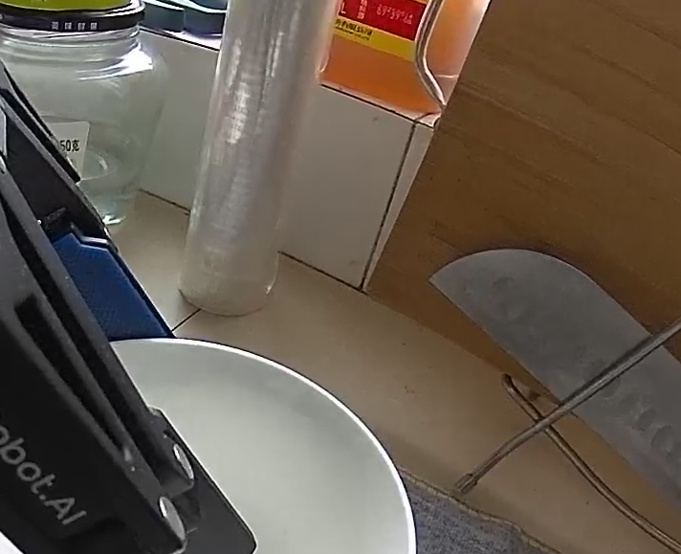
The spot at (217, 403) and the spot at (557, 302): distance in inches?

About 6.0 inches.

The spot at (644, 87) from the spot at (103, 298), distance in inches?

About 8.7 inches.

For the spot at (382, 517) and the spot at (217, 403), whose distance to the camera is larger?

The spot at (217, 403).

How far are the spot at (382, 517) and the spot at (602, 502) from each other in inches?

About 8.3 inches.

The spot at (602, 502) is how far from the camera in inches?

About 12.7 inches.

